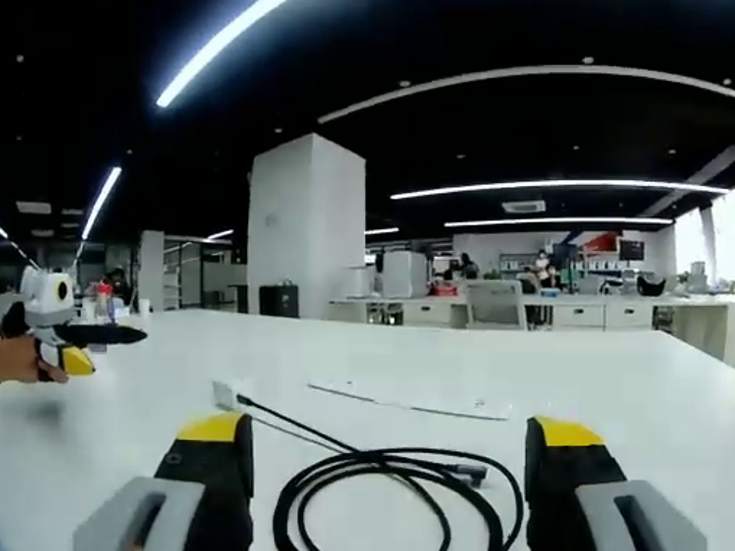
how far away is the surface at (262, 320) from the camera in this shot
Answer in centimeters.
128.2
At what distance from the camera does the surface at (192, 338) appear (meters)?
0.819
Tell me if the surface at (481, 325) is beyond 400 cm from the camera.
No.
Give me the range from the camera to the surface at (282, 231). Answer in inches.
135.6
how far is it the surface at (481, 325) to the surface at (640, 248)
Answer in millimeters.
4331
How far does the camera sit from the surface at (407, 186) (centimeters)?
529.1
